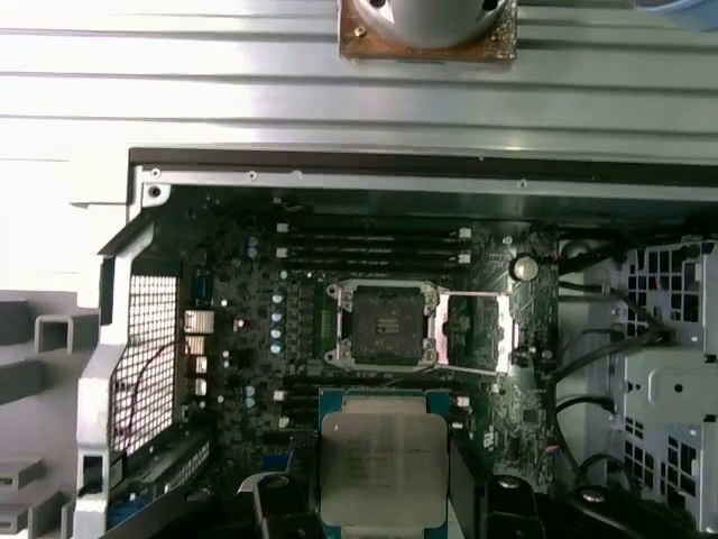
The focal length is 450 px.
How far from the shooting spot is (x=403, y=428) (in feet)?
0.490

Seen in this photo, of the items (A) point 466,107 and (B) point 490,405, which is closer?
(B) point 490,405

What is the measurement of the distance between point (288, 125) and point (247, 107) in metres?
0.041

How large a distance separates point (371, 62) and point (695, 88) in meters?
0.294

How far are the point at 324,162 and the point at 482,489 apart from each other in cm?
16.6

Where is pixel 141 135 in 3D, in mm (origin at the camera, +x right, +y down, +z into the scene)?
(-195, -126, 401)

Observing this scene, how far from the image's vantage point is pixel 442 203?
289 millimetres

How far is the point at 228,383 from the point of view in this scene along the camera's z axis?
369mm

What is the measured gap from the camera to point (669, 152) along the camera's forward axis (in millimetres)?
399

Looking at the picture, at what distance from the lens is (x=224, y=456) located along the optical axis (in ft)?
1.218

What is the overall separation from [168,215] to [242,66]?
213 millimetres

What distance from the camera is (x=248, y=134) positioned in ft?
1.314

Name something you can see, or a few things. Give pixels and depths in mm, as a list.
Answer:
- green circuit board (241, 338): 373 mm
- cpu (383, 459): 149 mm

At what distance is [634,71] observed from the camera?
0.400 m

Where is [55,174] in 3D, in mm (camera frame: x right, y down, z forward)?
(-274, -91, 401)

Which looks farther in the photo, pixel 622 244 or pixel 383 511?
pixel 622 244

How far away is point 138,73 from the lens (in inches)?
15.87
